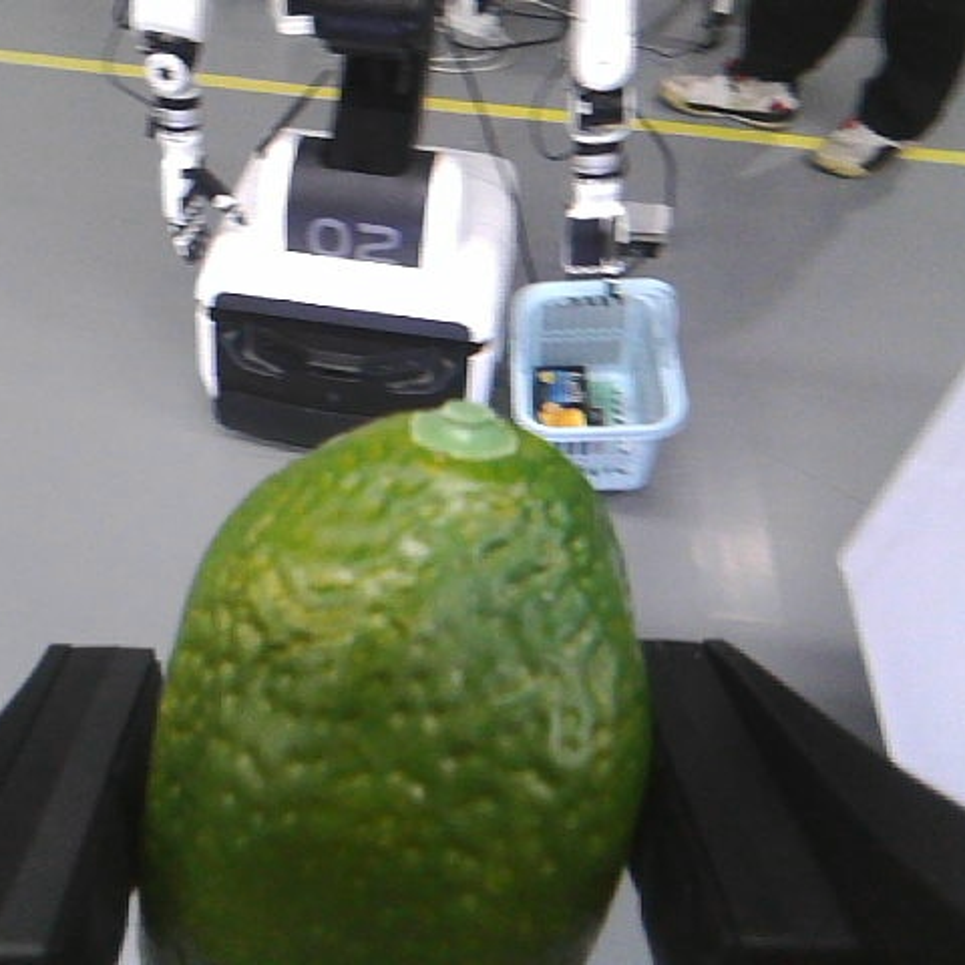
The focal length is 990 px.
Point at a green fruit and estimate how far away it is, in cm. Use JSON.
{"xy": [401, 744], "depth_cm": 9.4}
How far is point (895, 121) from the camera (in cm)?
227.1
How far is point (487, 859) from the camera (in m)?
0.095
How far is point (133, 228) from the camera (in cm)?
206.8
